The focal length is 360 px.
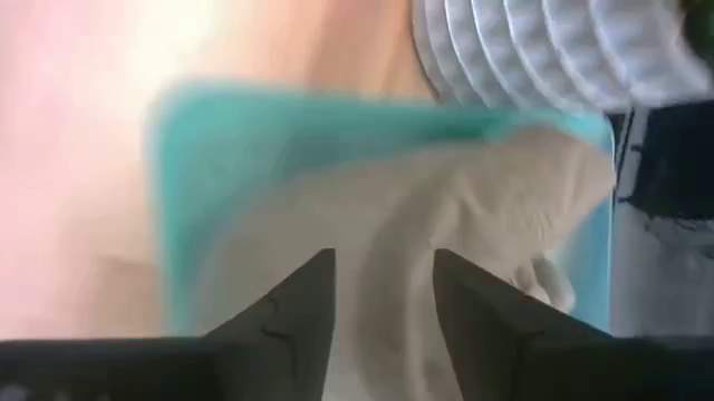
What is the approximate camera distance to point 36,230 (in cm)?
15.2

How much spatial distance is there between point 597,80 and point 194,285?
0.214 m

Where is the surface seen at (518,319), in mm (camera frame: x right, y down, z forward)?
(29, 21, 65)

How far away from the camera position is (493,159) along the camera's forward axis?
15.7 cm

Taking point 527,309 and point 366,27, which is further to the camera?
point 366,27

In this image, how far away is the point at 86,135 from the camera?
6.20 inches

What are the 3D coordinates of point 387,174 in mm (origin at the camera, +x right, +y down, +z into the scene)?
(14, -12, 159)

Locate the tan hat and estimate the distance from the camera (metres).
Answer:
(491, 201), 0.151 metres

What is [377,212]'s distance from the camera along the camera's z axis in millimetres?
153

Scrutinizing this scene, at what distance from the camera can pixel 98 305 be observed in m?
0.164

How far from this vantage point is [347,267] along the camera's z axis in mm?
150

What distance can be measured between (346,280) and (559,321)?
95 mm

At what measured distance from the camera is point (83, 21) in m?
0.154

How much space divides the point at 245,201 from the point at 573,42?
0.555 ft

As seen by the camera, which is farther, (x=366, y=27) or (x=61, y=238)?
(x=366, y=27)

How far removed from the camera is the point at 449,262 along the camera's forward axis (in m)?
0.095

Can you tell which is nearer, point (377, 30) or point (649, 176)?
point (377, 30)

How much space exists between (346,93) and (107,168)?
0.419 ft
